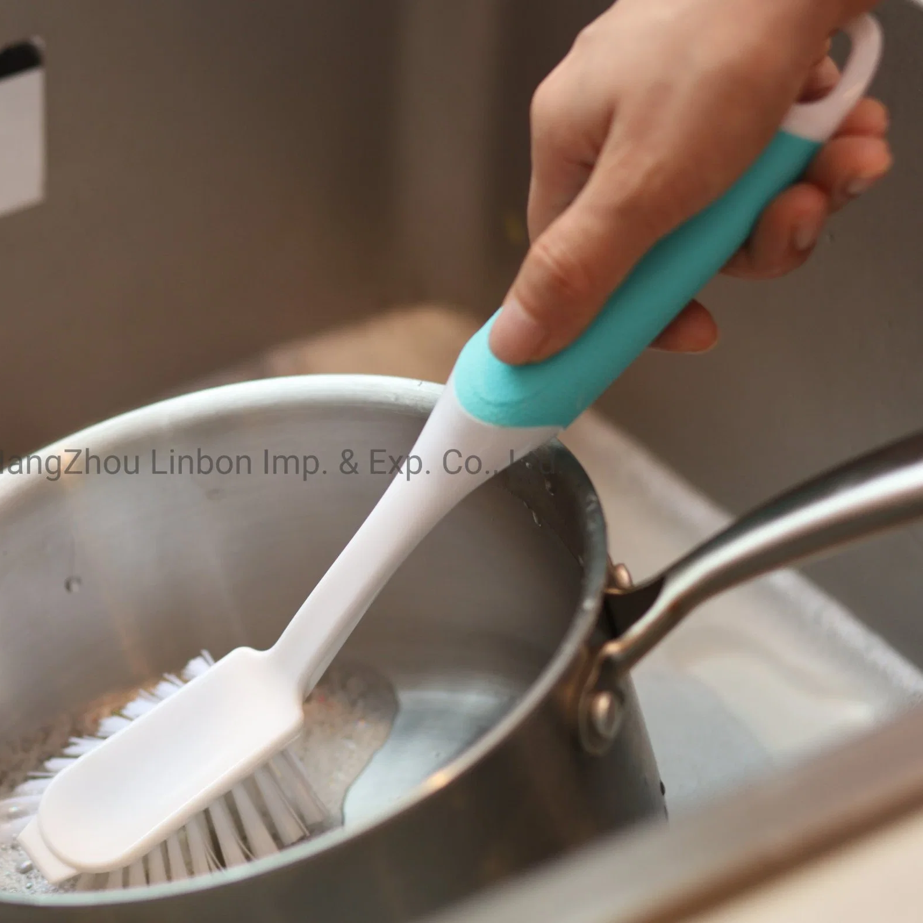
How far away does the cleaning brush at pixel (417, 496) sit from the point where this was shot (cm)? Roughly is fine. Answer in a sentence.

The range from the camera to the cleaning brush at pixel (417, 496) is 47 cm.

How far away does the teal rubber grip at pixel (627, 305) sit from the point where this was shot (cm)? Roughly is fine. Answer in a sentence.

The range from the camera to the teal rubber grip at pixel (627, 305) is 44 cm.

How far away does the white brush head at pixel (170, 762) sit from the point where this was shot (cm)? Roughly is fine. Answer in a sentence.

The range from the camera to the white brush head at pixel (170, 762) is 49 cm.

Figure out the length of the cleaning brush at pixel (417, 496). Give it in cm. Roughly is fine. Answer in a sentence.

At its longest, the cleaning brush at pixel (417, 496) measures roughly 26 cm.

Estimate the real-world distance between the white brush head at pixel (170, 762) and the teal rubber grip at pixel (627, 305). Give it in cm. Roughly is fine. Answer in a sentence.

The Euclidean distance from the white brush head at pixel (170, 762) to the teal rubber grip at pixel (627, 305) measures 15 cm.

